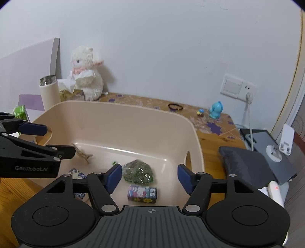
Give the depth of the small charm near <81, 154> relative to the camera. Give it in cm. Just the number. 30.3
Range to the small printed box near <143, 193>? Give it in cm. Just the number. 23.2
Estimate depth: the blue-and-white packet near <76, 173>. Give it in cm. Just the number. 24.5
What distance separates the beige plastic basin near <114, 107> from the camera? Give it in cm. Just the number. 28.1
